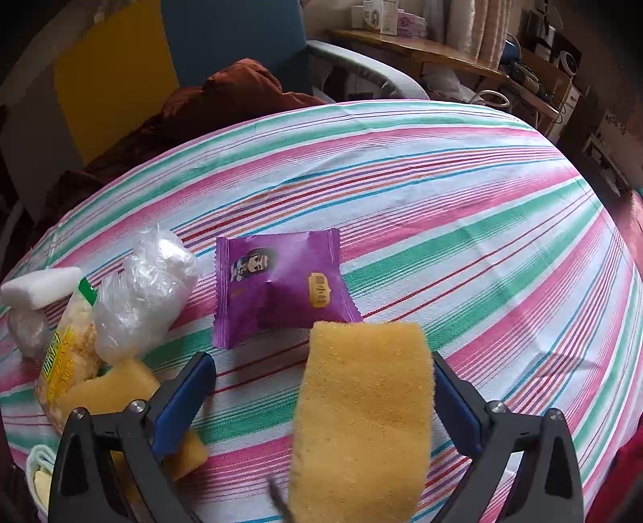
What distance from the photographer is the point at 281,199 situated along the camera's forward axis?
0.153 metres

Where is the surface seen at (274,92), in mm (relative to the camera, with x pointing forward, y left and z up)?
(211, 46, 207)

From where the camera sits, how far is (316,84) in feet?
2.684

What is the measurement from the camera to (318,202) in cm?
15.1

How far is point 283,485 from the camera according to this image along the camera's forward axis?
0.082 meters

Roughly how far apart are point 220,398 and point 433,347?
0.106m

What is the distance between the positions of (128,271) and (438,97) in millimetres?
862

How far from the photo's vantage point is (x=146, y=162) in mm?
192

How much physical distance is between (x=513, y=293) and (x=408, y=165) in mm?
121

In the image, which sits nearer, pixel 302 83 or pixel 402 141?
pixel 402 141

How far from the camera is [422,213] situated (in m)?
0.146

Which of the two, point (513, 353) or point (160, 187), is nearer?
point (513, 353)

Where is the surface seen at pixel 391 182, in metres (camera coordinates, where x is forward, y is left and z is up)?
(0.159, -0.053, 0.069)

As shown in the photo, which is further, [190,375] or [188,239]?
[188,239]

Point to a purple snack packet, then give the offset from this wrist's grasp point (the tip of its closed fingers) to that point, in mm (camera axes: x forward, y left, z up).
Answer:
(281,290), offset (-32, 14, 33)

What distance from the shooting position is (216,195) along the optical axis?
6.20 inches

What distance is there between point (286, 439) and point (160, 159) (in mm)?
254

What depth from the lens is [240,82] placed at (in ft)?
0.651
